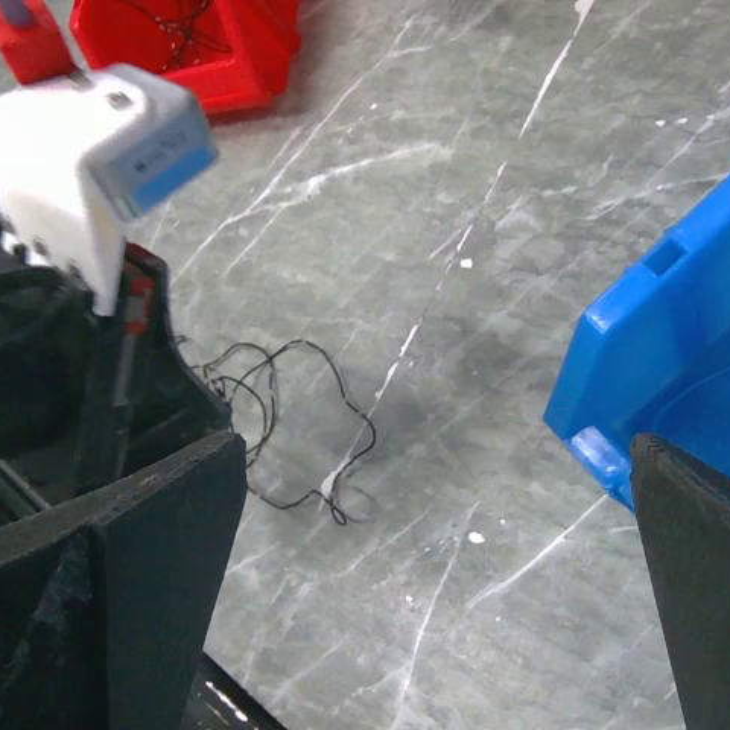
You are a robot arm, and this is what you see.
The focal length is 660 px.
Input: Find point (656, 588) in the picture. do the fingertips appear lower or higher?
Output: higher
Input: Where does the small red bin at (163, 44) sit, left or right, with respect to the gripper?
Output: left
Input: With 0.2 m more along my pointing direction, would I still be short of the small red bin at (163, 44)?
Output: yes
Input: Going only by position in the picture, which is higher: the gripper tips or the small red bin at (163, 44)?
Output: the small red bin at (163, 44)
